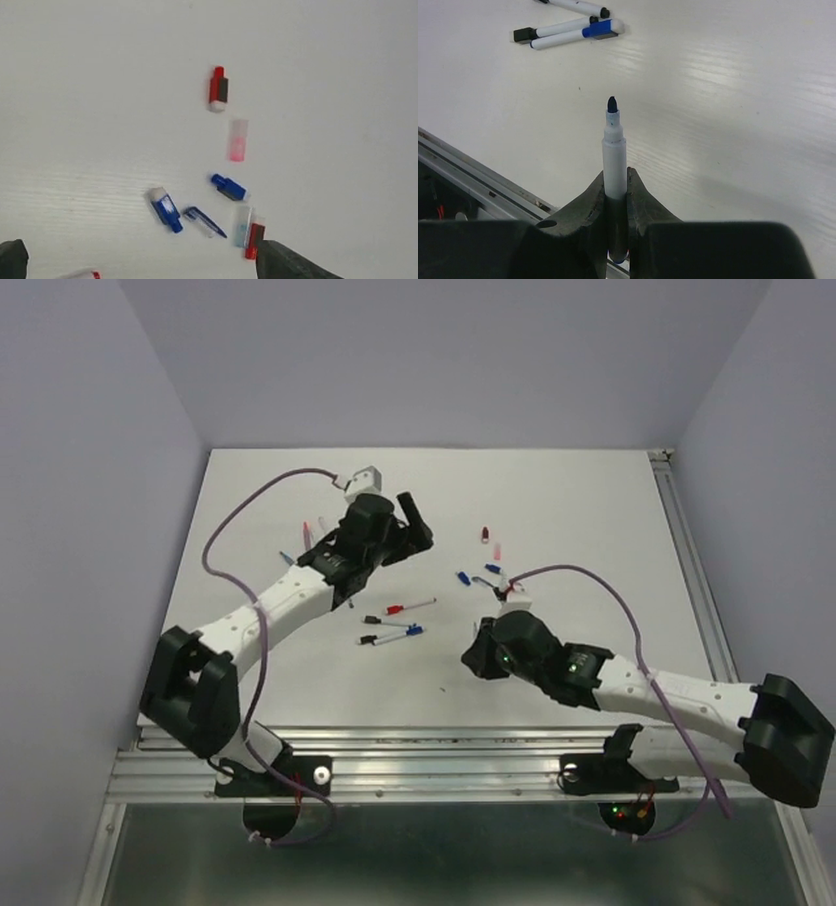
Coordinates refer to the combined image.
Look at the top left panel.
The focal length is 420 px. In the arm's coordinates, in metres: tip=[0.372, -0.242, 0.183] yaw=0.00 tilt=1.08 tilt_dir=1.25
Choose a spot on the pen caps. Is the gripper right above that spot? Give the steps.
Pen caps: at (228, 187)
Going straight down, the gripper lands at: (27, 248)
Error right in the image ≈ 0.172 m
Error up in the image ≈ 0.051 m
Image right, in the arm's axes = (cos(yaw), sin(yaw)) = (cos(0.00), sin(0.00)) = (1.000, 0.000)
Image up, in the arm's axes = (-sin(yaw), cos(yaw)) = (0.000, 1.000)
Move = error right × image right + error up × image up = 0.172 × (1.000, 0.000) + 0.051 × (0.000, 1.000) = (0.172, 0.051) m
Goal = tip + move = (0.372, -0.242) + (0.172, 0.051) = (0.544, -0.191) m
Distance to move = √(0.172² + 0.051²) = 0.179 m
Lined up (within 0.02 m)? 0.179 ≥ 0.02, so no
